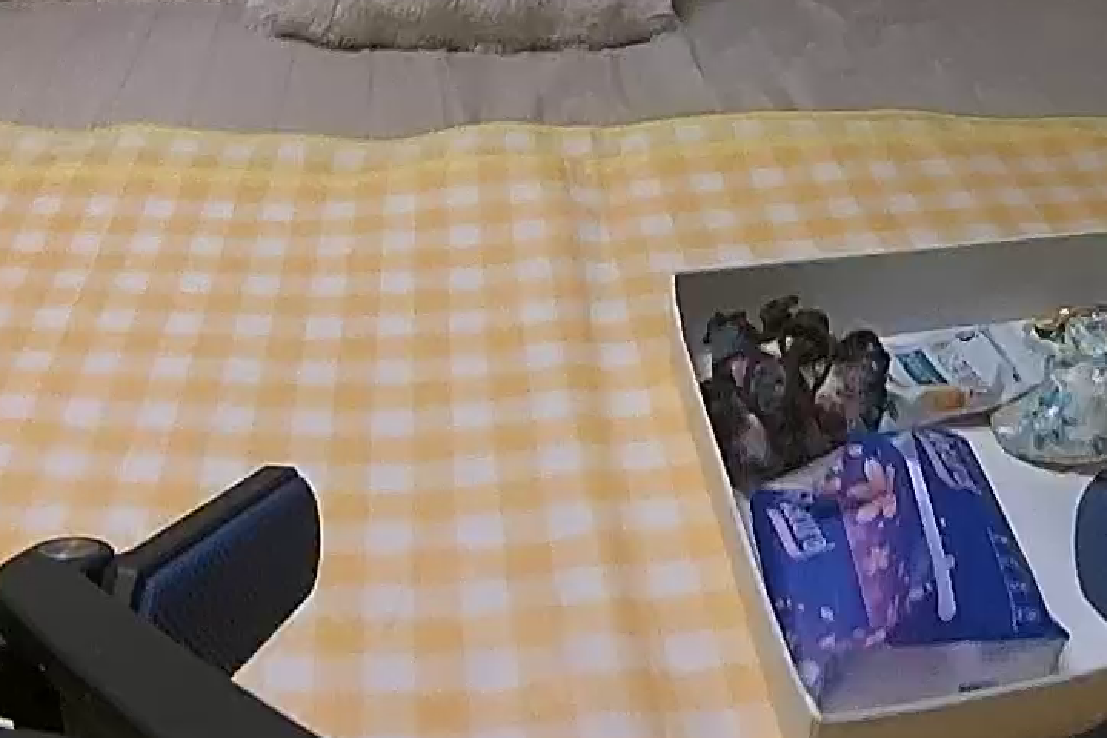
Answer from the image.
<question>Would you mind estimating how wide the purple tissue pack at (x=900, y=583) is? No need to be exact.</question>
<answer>9 centimeters</answer>
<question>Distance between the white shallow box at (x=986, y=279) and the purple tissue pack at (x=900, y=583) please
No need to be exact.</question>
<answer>25 centimeters</answer>
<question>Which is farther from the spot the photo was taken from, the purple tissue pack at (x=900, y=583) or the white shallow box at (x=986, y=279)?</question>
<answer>the white shallow box</answer>
